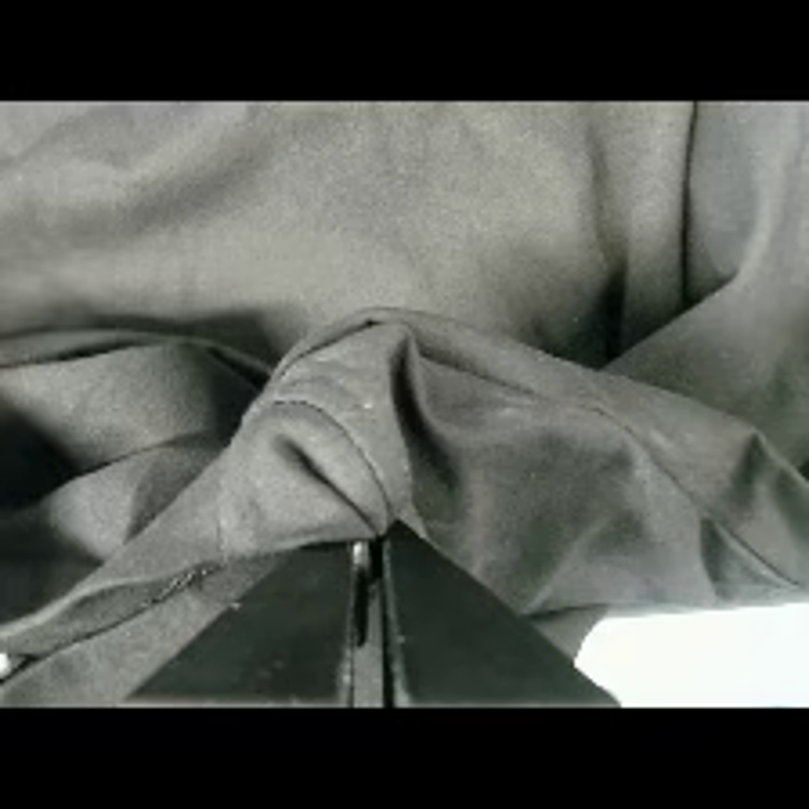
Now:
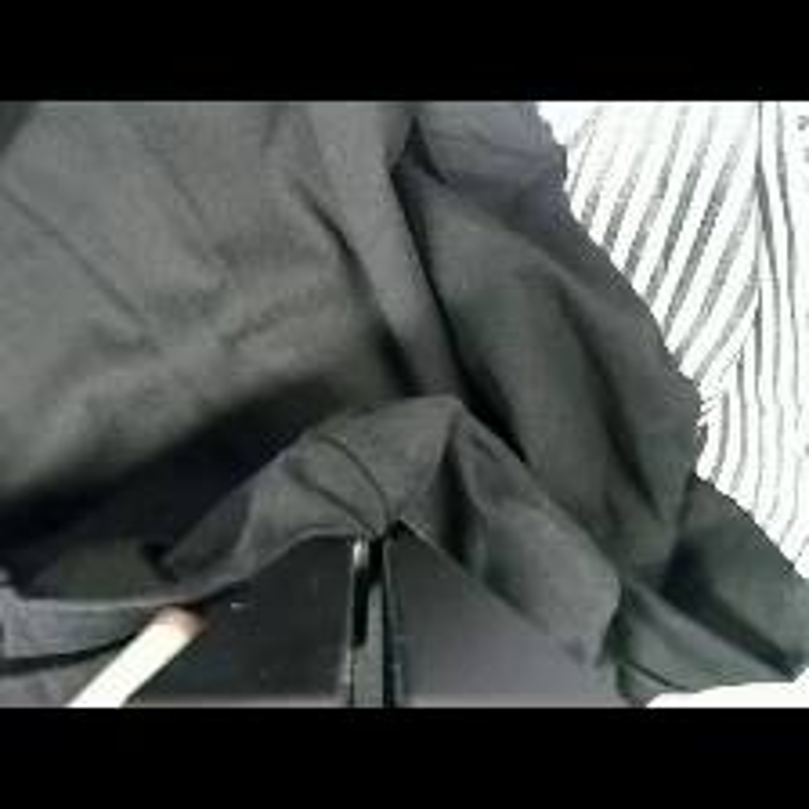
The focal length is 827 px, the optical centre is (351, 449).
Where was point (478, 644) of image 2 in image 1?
on the gripper
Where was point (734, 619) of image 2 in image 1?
out of view
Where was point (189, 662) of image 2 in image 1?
on the gripper
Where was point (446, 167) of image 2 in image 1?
out of view
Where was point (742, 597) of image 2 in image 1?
out of view
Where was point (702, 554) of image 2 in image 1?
out of view
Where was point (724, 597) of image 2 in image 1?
out of view
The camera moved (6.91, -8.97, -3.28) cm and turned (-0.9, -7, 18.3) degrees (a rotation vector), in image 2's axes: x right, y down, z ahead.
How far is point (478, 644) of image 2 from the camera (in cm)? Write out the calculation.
Same point in image 1: it moves with the camera, so can't triangulate
Estimated depth ≈ 10.9 cm
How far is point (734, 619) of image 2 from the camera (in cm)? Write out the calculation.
Same point in image 1: out of view, so can't triangulate
Estimated depth ≈ 26.7 cm
